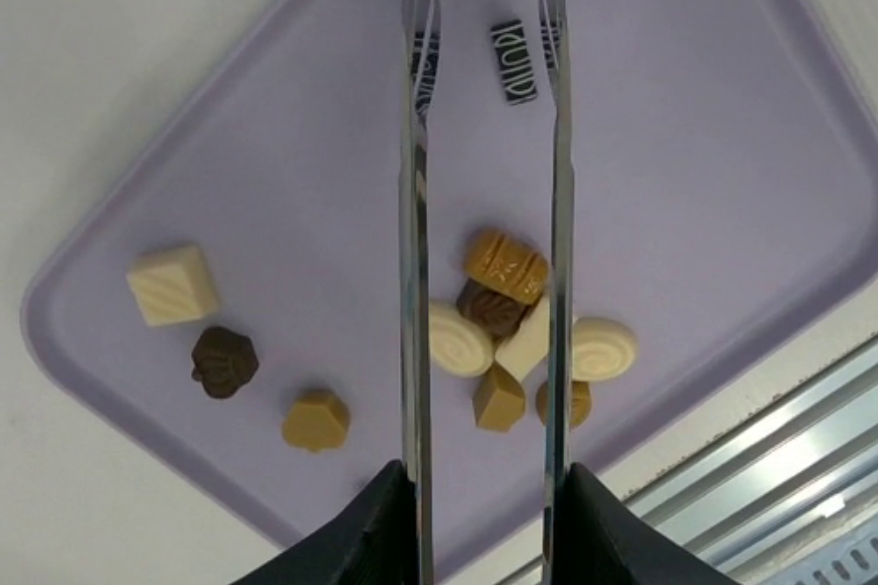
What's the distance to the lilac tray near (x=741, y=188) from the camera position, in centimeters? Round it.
I'd estimate 27cm.
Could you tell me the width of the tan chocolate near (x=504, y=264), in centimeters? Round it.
2cm wide.
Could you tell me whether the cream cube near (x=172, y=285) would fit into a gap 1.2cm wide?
Nope.
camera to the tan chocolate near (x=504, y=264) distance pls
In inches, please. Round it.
That's 10in.
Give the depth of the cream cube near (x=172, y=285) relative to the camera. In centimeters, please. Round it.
Depth: 26cm.
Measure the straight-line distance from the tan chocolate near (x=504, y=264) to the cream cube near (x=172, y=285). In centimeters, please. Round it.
My estimate is 13cm.
